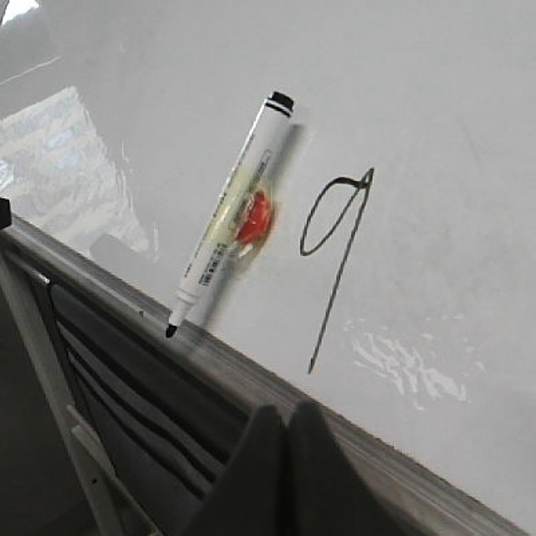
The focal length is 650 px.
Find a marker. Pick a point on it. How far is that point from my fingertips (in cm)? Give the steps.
Where the fingertips would meet: pixel (287, 452), depth: about 11.7 cm
Marker: pixel (268, 133), depth: about 33.5 cm
Ahead = object depth - fingertip depth = 33.5 - 11.7 = 21.8 cm
Right of the fingertips: about -0.9 cm
Down from the fingertips: about -10.4 cm
Distance = sqrt(ahead^2 + right^2 + down^2) = sqrt(21.8^2 + (-0.9)^2 + (-10.4)^2) = 24.2 cm
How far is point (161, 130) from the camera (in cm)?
45.5
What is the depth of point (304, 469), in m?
0.088
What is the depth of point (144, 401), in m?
0.454
